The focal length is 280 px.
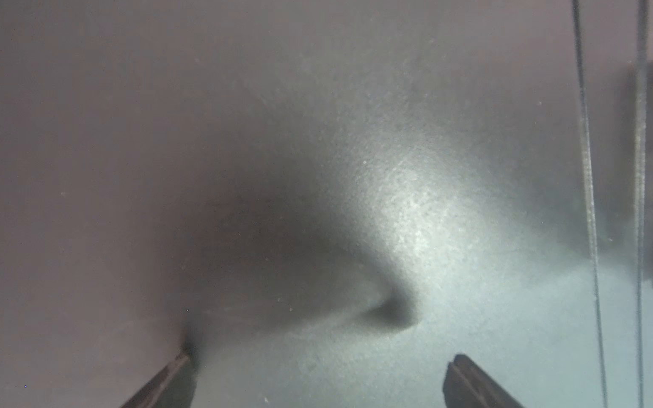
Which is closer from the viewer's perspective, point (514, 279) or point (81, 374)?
point (81, 374)

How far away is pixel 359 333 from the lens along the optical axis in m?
0.101

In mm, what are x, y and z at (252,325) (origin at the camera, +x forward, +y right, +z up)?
(90, -24, -36)

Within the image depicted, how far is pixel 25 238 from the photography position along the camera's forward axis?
0.221 feet

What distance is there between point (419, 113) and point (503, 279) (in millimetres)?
69

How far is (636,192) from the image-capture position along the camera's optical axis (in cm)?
10.5

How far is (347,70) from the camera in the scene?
2.77 inches

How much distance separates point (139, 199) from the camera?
0.070 meters

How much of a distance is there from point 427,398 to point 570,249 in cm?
7.9

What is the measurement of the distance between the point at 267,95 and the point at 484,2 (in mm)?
57

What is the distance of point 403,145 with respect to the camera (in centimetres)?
8.0

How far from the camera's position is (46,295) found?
0.073 m

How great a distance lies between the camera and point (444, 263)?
9.8 centimetres

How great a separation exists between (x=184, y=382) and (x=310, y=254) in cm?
5.4

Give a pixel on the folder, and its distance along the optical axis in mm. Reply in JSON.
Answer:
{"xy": [319, 130], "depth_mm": 74}

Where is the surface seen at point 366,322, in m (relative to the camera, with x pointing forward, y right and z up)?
(0.100, 0.014, -0.039)

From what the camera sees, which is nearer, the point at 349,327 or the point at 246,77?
the point at 246,77
